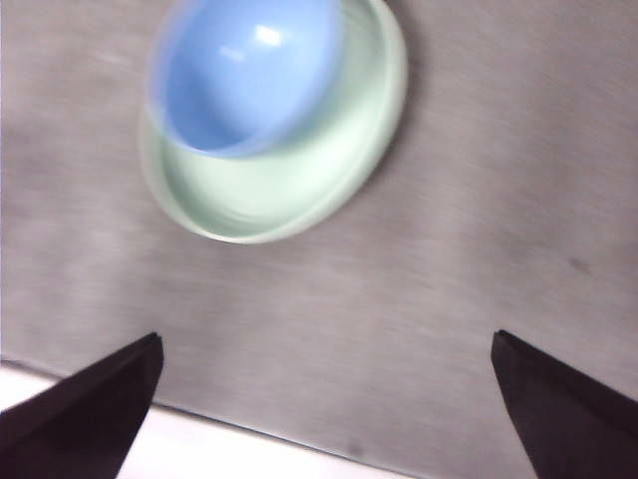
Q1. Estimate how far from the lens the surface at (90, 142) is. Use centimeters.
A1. 41.1 cm.

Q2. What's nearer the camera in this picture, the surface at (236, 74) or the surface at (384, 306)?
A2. The surface at (384, 306).

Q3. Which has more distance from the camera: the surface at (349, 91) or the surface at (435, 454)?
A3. The surface at (349, 91).

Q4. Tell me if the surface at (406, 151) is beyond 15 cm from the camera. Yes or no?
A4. Yes.

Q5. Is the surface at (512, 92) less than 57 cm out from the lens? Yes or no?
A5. Yes.

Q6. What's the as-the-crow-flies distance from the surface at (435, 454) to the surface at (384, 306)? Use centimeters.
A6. 8.6 cm.

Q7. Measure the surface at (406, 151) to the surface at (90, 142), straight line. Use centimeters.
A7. 29.6 cm.

